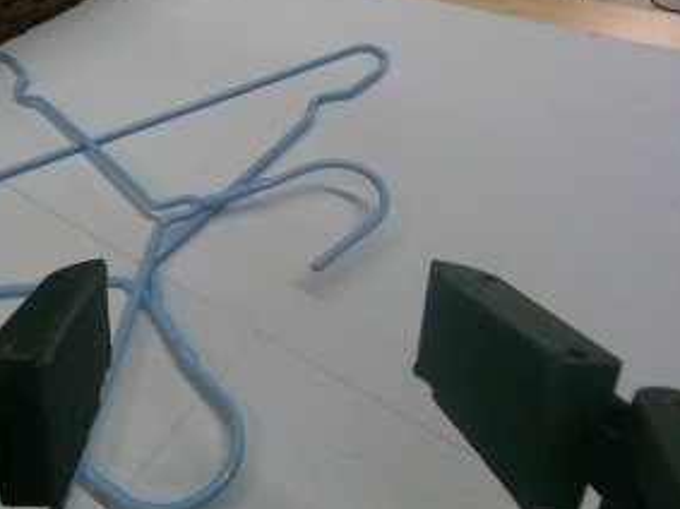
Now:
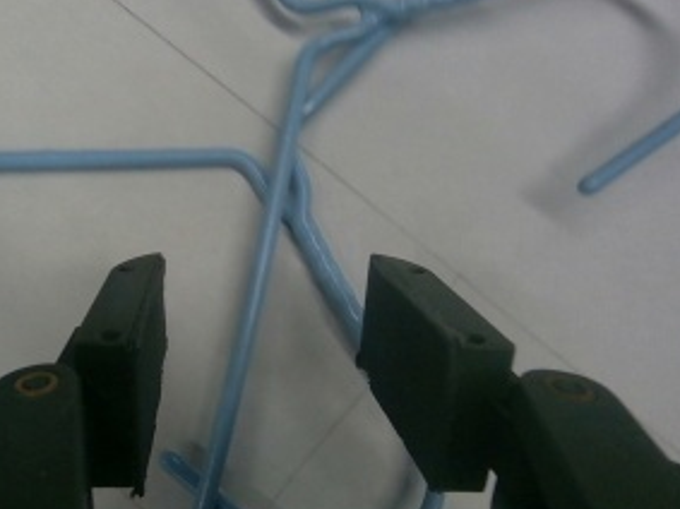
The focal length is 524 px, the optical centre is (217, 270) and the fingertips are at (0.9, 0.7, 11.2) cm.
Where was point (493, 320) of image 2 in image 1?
[282, 354]
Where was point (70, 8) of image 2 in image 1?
[34, 221]
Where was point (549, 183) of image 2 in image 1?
[308, 277]
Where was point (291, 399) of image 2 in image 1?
[148, 413]
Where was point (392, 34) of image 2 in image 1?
[211, 216]
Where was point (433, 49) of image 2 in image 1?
[233, 220]
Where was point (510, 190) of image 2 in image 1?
[286, 283]
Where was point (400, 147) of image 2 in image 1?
[217, 268]
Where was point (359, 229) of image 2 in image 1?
[193, 311]
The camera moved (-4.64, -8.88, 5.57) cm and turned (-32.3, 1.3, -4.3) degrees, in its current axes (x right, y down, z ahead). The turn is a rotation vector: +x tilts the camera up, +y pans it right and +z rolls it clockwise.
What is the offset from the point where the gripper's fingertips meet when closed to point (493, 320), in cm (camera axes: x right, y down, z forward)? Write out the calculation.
In image 1: (282, 354)
Lens distortion: small
Without the rotation = (282, 354) rotated by (32.3, -1.3, 4.3) degrees = (279, 51)
Parallax in y = 51 − 320 = -269 px
Pixels from centre = 51 − 270 = -219 px
Depth = (focal length × move down − pixels from centre × move ahead) ÷ parallax = (524 × (-8.88) − (-219) × 5.57) ÷ (-269) = (-4653.12 − (-1219.83)) ÷ (-269) = -3433.29 ÷ (-269) = 12.8 cm
Right of the camera = (x − centre x) × depth ÷ focal length = (493 − 217) × 12.8 ÷ 524 = 6.7 cm
Down from the camera = (y − centre y) × depth ÷ focal length = (320 − 270) × 12.8 ÷ 524 = 1.2 cm
From the fingertips = (right, down, depth) − fingertips = (6.7, 1.2, 12.8) − (0.9, 0.7, 11.2) = (5.8, 0.5, 1.6) cm
Between the fingers? no
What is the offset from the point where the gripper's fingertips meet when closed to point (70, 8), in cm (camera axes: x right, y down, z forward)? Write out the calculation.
In image 1: (34, 221)
Lens distortion: small
Without the rotation = (34, 221) rotated by (32.3, -1.3, 4.3) degrees = (-12, -157)
Parallax in y = -157 − 8 = -165 px
Pixels from centre = -157 − 270 = -427 px
Depth = (focal length × move down − pixels from centre × move ahead) ÷ parallax = (524 × (-8.88) − (-427) × 5.57) ÷ (-165) = (-4653.12 − (-2378.39)) ÷ (-165) = -2274.73 ÷ (-165) = 13.8 cm
Right of the camera = (x − centre x) × depth ÷ focal length = (70 − 217) × 13.8 ÷ 524 = -3.9 cm
Down from the camera = (y − centre y) × depth ÷ focal length = (8 − 270) × 13.8 ÷ 524 = -6.9 cm
From the fingertips = (right, down, depth) − fingertips = (-3.9, -6.9, 13.8) − (0.9, 0.7, 11.2) = (-4.8, -7.6, 2.6) cm
Between the fingers? no
